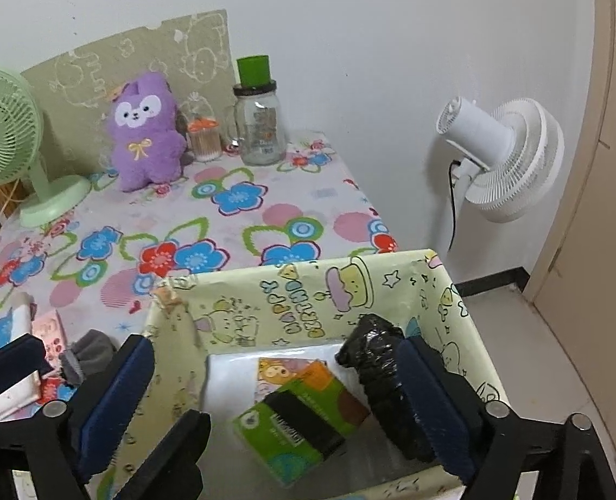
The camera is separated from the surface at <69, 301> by 13 in.
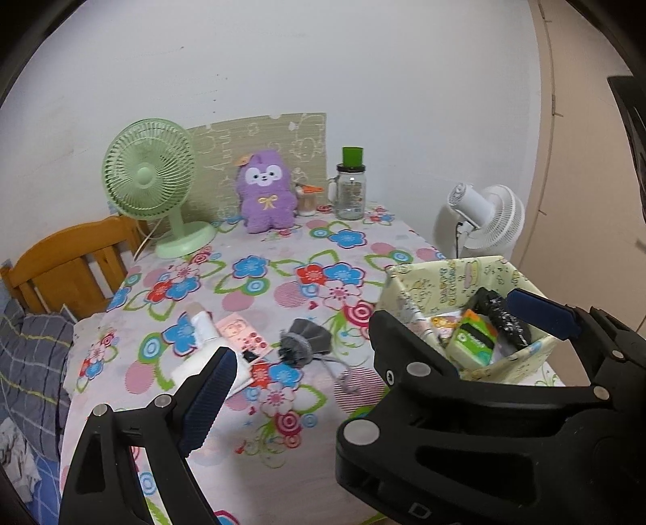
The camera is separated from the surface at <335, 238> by 21 in.
